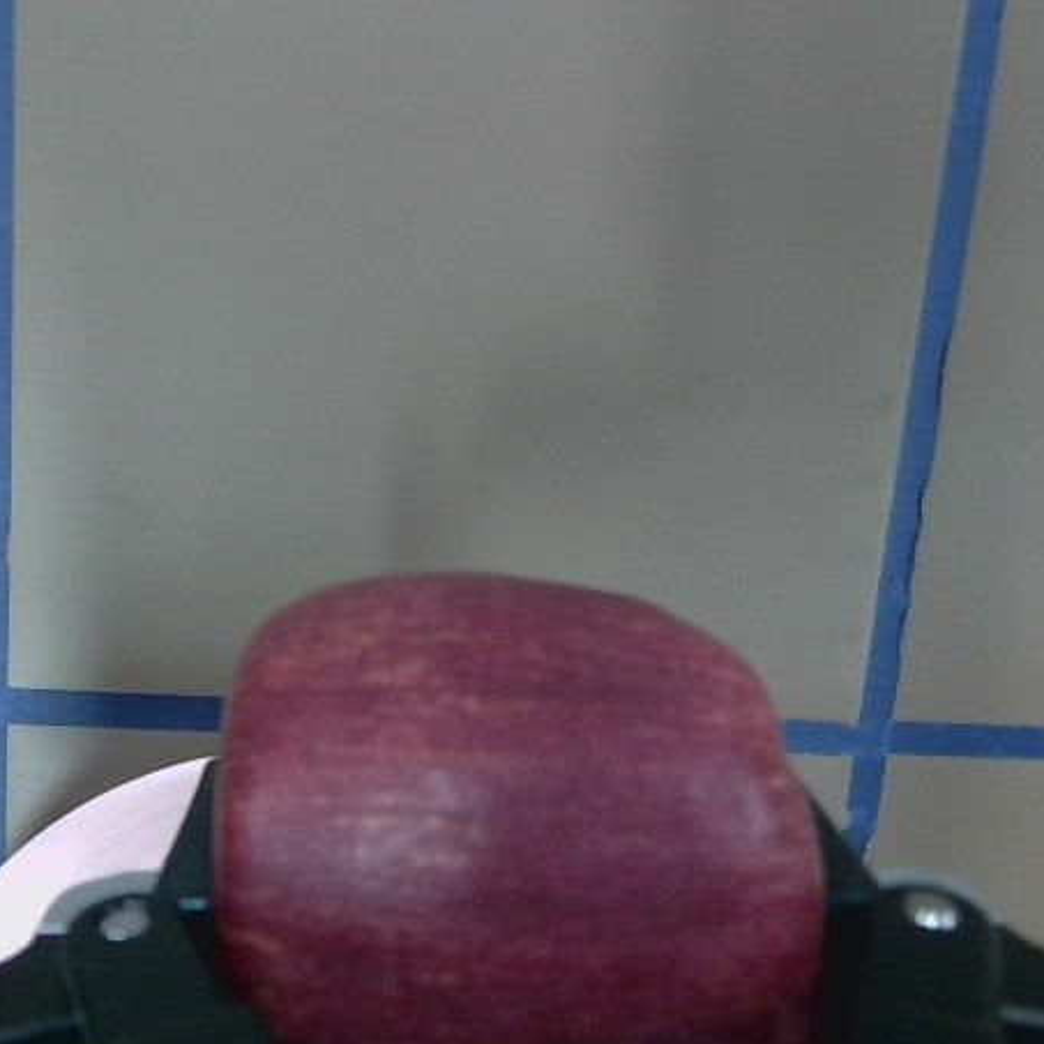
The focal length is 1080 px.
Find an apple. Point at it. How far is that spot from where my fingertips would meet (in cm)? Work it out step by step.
Where the fingertips would meet: pixel (495, 811), depth ≈ 15.9 cm
Apple: pixel (519, 870), depth ≈ 11.5 cm
Forward = object depth - fingertip depth = 11.5 - 15.9 = -4.4 cm
Right of the fingertips ≈ -0.1 cm
Down from the fingertips ≈ -0.4 cm
Straight-line distance = √(forward² + right² + down²) = √((-4.4)² + (-0.1)² + (-0.4)²) = 4.4 cm
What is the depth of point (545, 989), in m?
0.113
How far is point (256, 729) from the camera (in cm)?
12.8
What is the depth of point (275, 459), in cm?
27.6
